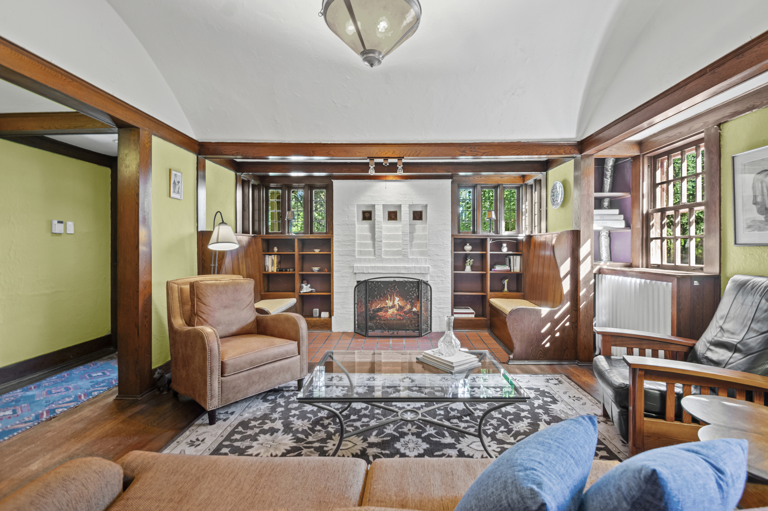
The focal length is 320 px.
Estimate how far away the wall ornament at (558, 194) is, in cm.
376.0
